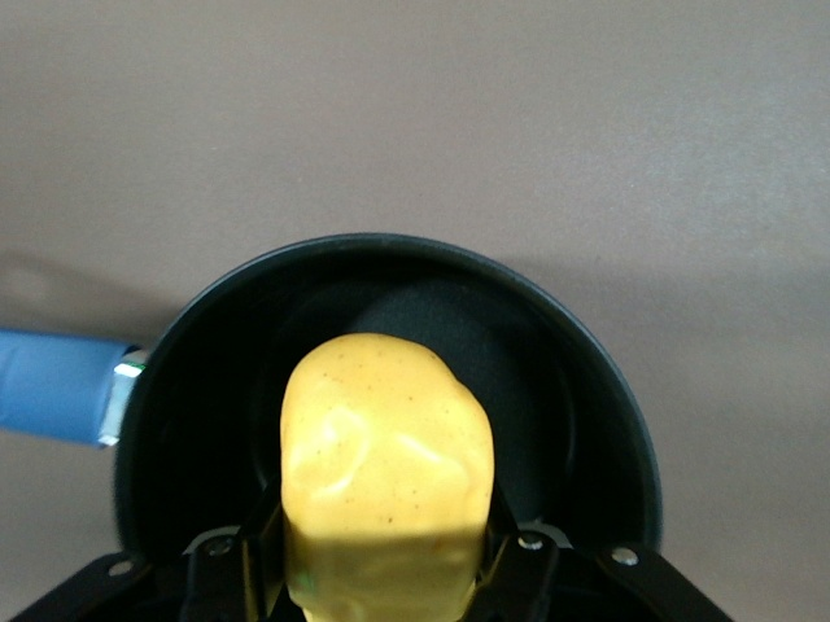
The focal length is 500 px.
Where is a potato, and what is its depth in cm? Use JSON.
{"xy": [387, 472], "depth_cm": 11.0}
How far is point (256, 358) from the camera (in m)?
0.214
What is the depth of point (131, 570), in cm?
10.4
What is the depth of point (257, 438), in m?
0.222
